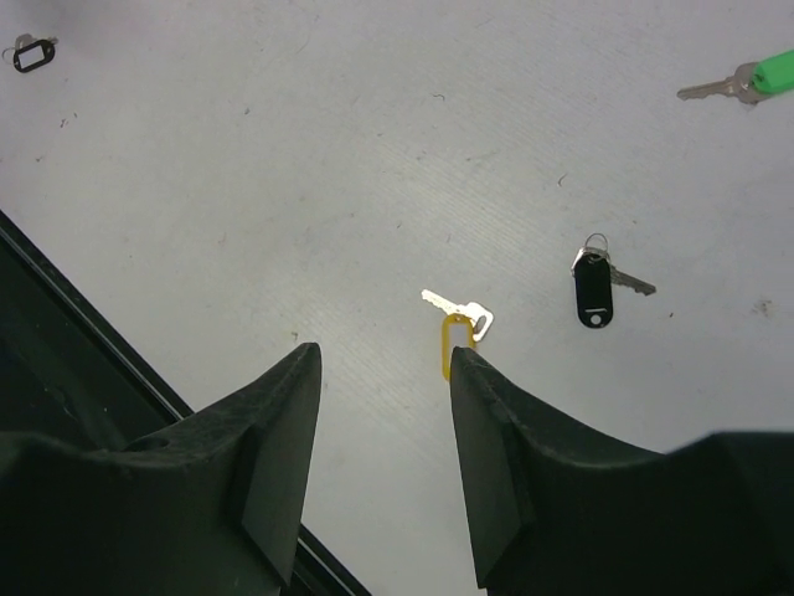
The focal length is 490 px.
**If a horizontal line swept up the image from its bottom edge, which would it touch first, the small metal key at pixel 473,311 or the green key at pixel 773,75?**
the small metal key

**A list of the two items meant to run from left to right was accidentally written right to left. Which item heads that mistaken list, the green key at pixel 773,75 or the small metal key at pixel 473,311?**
the green key

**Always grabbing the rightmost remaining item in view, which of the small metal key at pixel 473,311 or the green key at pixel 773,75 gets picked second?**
the small metal key

